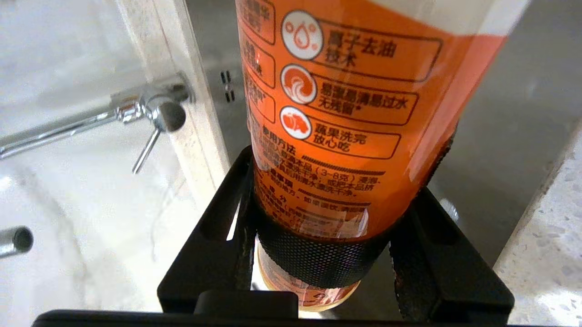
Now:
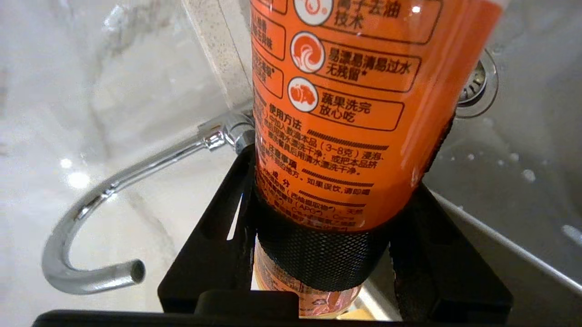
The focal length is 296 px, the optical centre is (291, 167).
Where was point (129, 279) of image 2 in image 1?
[9, 248]
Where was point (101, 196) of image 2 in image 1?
out of view
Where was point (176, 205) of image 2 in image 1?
[80, 185]
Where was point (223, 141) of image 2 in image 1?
[140, 113]
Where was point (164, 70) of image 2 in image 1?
[70, 29]
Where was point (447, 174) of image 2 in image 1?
hidden
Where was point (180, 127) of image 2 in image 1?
[88, 97]
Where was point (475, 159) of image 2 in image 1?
hidden
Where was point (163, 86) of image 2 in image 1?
[68, 47]
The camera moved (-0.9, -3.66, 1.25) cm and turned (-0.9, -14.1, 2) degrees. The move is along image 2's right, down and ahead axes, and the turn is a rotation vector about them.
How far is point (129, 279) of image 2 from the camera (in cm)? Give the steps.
In image 1: (9, 248)
Lens distortion: small
Without the rotation = (9, 248) rotated by (0.9, 14.1, -2) degrees = (126, 237)
Parallax in y = 237 - 279 = -42 px
Pixels from centre = 237 - 167 = 70 px
Depth = (focal length * move down - pixels from centre * move ahead) / parallax = (296 * (-3.66) - 70 * 1.25) / (-42) = (-1083.36 - 87.5) / (-42) = -1170.86 / (-42) = 27.9 cm
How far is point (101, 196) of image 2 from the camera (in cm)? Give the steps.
In image 1: out of view, so can't triangulate
Estimated depth ~ 37.9 cm
